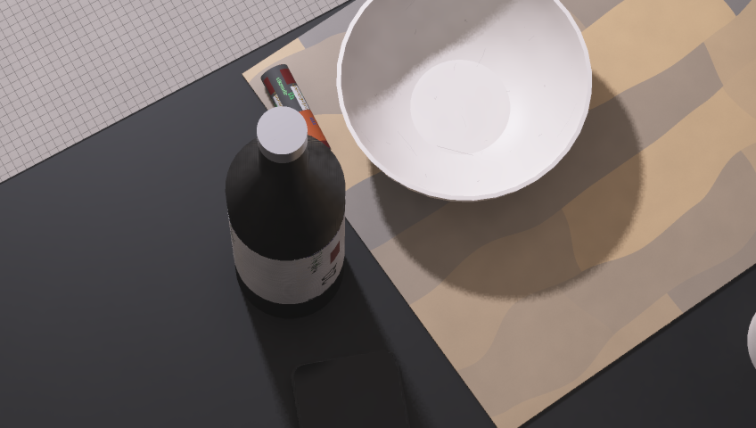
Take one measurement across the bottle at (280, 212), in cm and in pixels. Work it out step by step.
True size ≈ 7.3 cm
Endpoints: (228, 212), (344, 212)
Size in the image = 344 - 228 = 116 px
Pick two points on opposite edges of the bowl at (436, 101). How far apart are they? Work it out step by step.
True size ≈ 17.2 cm
Endpoints: (339, 101), (589, 101)
Size in the image = 589 - 339 = 250 px
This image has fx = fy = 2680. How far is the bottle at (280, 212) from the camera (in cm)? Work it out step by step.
Depth = focal length × true size / size in the image = 2680 × 7.3 / 116 = 168.7 cm
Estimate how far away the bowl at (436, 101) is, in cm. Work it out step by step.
Depth = focal length × true size / size in the image = 2680 × 17.2 / 250 = 184.4 cm
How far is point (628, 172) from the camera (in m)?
1.89
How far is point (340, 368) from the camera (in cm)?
184.4
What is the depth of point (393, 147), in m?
1.88
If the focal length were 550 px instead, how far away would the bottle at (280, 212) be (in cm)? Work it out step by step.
Depth = focal length × true size / size in the image = 550 × 7.3 / 116 = 34.6 cm
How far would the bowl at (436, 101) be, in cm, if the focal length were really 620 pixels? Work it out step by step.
Depth = focal length × true size / size in the image = 620 × 17.2 / 250 = 42.7 cm
